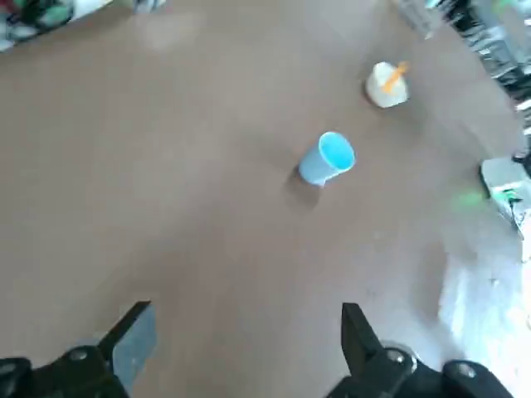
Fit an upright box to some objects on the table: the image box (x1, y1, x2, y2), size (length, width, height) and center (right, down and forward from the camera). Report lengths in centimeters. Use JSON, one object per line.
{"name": "blue plastic cup", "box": [299, 132, 356, 187], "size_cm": [7.8, 7.5, 8.6], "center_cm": [10.5, -7.0, 60.2]}

